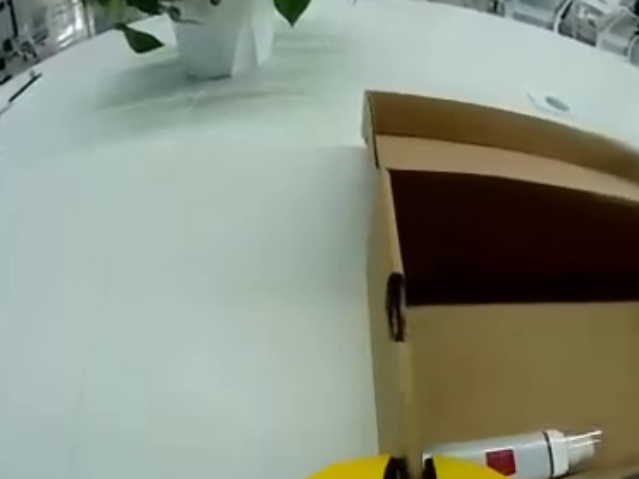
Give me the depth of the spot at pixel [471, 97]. 0.416 meters
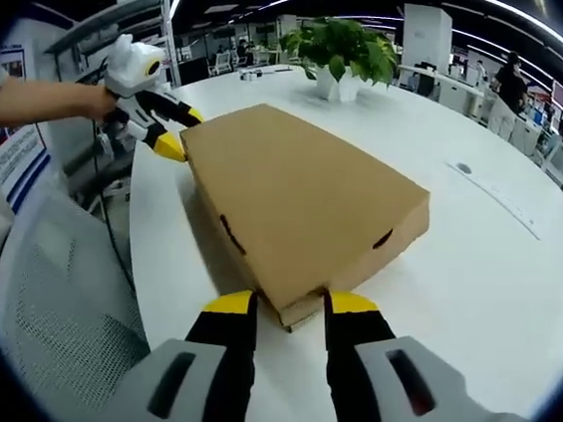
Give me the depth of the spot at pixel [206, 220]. 0.272 meters
